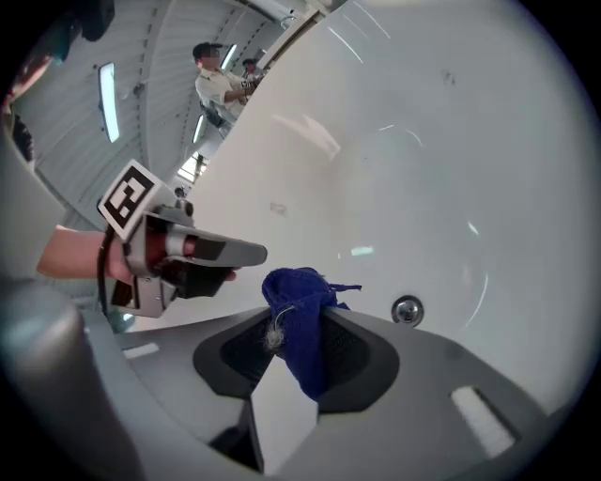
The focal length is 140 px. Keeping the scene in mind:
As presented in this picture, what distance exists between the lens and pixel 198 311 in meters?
0.227

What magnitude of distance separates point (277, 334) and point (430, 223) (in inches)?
14.20

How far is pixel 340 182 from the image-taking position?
1.891 ft

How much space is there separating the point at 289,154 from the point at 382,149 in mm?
367

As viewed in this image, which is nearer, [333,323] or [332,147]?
[333,323]

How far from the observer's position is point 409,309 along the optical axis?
0.772 feet

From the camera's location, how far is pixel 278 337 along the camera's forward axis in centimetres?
8.5

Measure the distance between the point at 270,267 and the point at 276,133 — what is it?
0.587 metres

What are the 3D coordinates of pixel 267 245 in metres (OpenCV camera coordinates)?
(-0.088, 0.021, 0.367)

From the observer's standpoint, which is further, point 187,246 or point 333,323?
point 187,246

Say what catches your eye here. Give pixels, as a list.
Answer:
- red band [192, 247]

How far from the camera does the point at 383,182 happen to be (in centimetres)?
39.7

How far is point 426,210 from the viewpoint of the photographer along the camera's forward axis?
0.862 ft

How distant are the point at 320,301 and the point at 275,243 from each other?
297 mm

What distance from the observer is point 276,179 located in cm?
46.9

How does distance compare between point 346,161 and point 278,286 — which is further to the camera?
point 346,161

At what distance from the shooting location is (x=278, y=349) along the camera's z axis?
3.40 inches

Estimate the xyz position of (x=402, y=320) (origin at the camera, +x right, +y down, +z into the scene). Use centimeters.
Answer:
(21.6, 17.7, 23.7)
